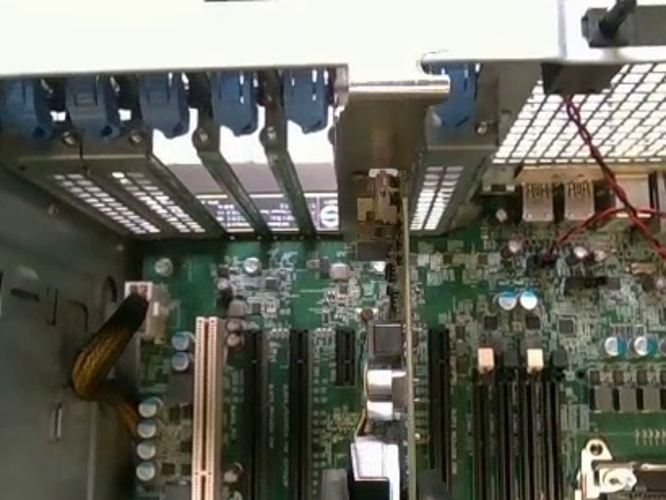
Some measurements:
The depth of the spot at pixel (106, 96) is 183 mm.
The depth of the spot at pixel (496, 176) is 267 mm.
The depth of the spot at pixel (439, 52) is 150 mm.
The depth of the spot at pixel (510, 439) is 271 mm.
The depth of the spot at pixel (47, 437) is 222 mm.
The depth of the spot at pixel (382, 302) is 288 mm.
